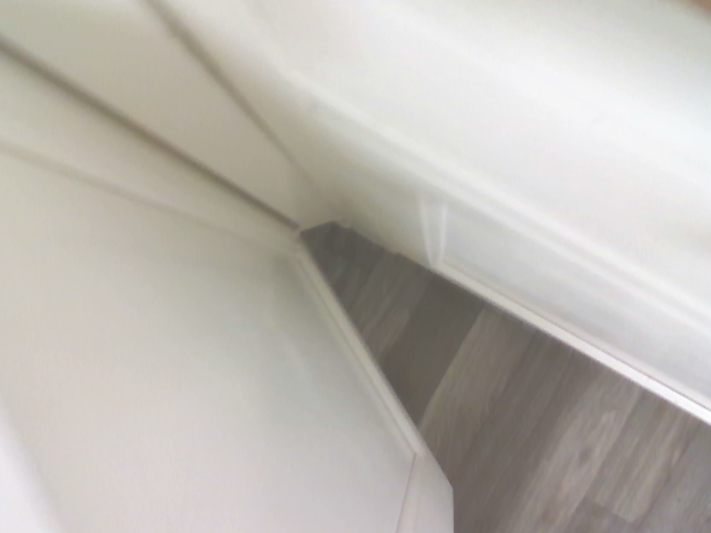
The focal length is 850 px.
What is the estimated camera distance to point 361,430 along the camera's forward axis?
660mm

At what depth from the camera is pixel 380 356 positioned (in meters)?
0.987

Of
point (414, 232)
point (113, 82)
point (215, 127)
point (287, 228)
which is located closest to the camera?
point (113, 82)

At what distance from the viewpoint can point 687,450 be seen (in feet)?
3.129

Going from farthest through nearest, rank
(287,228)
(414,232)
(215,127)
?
(287,228) > (414,232) > (215,127)

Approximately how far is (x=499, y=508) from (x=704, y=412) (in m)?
0.254

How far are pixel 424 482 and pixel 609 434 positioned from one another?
0.998ft

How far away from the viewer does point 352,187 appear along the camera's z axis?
1.852 feet

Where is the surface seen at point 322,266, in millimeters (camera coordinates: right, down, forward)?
(-38, 0, 996)

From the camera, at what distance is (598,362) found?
0.964 metres

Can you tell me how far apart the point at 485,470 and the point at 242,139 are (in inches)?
22.94

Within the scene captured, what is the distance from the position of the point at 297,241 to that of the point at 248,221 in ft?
0.725

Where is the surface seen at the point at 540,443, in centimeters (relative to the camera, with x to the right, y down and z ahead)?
(20.7, 19.8, 96.7)

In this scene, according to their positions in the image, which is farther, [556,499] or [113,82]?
[556,499]

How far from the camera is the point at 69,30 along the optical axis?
31.2 centimetres

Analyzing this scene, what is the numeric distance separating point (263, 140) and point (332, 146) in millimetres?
126

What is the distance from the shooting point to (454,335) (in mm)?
980

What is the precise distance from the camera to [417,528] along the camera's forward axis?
612 mm

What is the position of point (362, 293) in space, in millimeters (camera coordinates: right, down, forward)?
(8, 31, 991)

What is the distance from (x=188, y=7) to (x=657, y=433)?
32.00 inches

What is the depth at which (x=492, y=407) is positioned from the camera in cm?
97.3

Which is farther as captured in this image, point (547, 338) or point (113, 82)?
point (547, 338)

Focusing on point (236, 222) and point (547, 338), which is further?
point (547, 338)
